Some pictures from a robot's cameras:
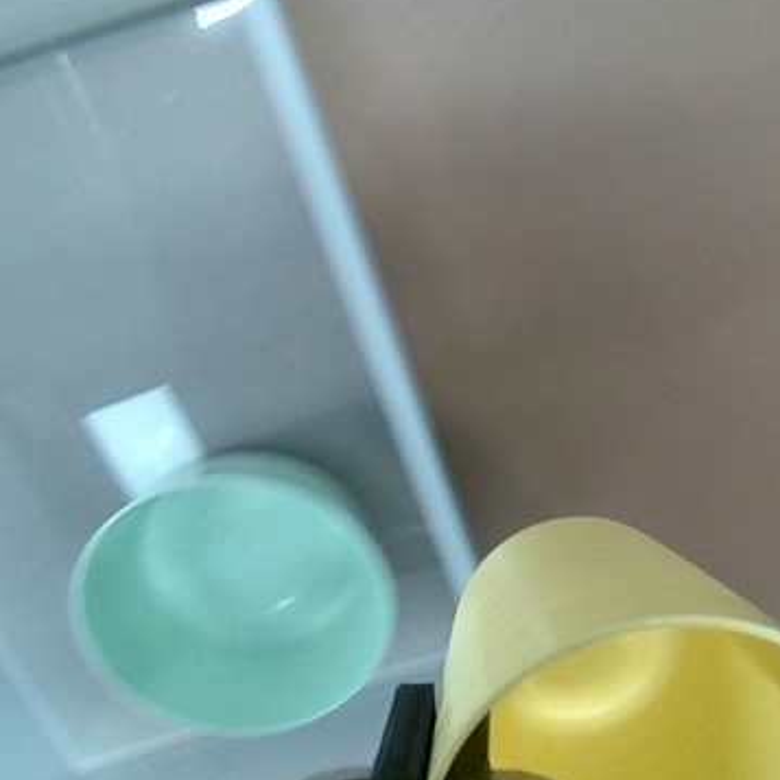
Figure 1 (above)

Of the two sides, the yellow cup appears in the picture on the right.
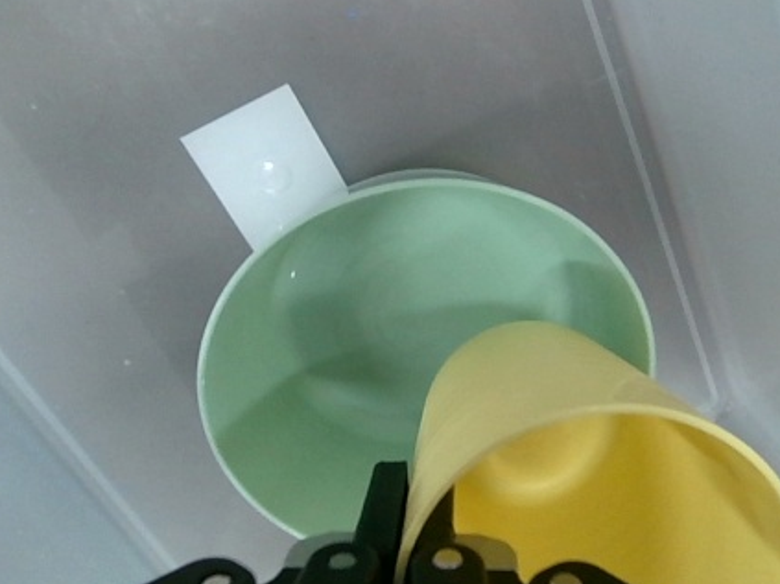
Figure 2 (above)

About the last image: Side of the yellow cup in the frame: right.
